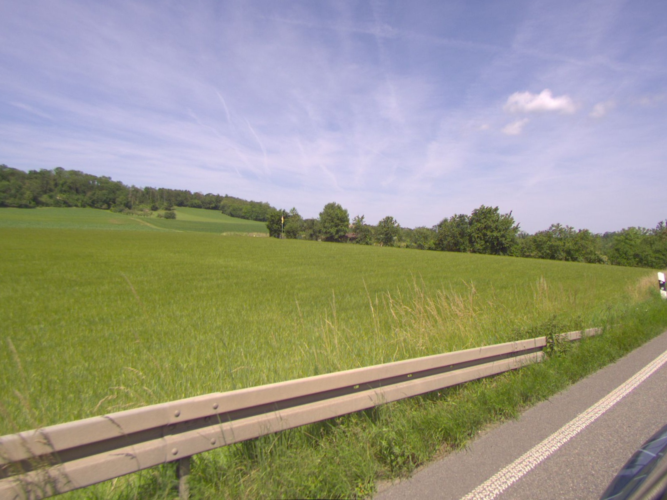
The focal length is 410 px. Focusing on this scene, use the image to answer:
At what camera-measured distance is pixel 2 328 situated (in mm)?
10431

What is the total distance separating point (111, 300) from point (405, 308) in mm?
10693

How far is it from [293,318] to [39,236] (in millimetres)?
56900

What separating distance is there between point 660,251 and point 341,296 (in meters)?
77.8

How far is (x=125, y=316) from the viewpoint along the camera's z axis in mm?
12338

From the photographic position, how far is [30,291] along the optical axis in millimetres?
15755

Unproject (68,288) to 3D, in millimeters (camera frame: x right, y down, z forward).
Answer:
(-11016, 1554, 16869)

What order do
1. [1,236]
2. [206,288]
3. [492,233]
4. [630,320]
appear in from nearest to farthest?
1. [630,320]
2. [206,288]
3. [1,236]
4. [492,233]

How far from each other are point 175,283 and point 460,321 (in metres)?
12.7

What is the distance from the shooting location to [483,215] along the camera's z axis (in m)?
78.0

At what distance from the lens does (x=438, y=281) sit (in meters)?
24.9

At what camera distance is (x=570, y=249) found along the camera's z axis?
242 feet

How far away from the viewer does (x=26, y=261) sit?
25480 mm

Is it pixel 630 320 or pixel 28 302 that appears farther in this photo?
pixel 28 302

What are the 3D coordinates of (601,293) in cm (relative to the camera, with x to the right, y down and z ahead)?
(1521, 236, 2407)

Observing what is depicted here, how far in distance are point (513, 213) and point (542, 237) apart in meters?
7.30

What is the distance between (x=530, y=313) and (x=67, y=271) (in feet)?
74.4

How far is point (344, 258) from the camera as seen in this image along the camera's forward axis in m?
39.4

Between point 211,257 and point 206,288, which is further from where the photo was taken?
point 211,257

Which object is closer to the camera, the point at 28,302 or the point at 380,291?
the point at 28,302

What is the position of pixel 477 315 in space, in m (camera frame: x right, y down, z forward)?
(5.27, 2.31, 15.31)

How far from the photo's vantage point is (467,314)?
15.1m

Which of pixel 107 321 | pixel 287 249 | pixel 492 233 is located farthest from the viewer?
pixel 492 233
